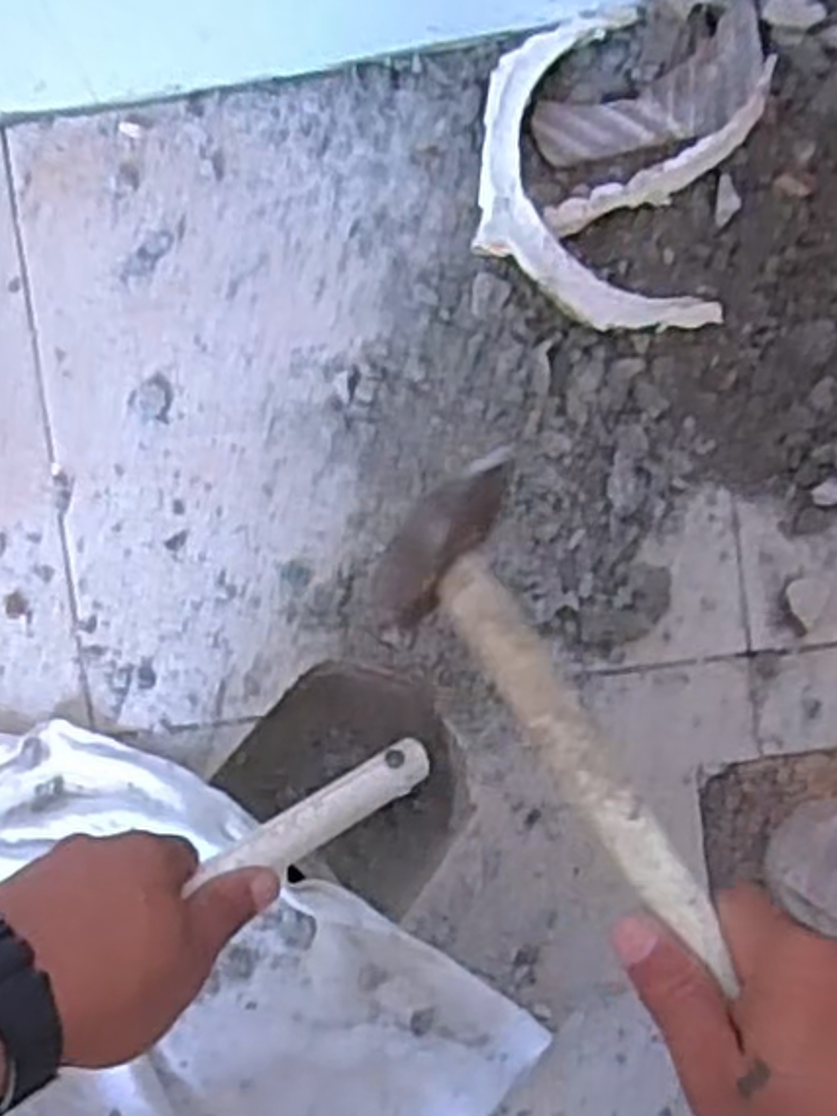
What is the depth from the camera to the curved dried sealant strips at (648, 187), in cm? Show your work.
Edges: (630, 7), (630, 332)
Physical size parallel to the image plane ≈ 13.7 cm
Size in pixels = 332 - 7 = 325 px
Focal length ≈ 1220 px
Depth = focal length · physical size / size in pixels = 1220 · 13.7 / 325 = 51.4 cm
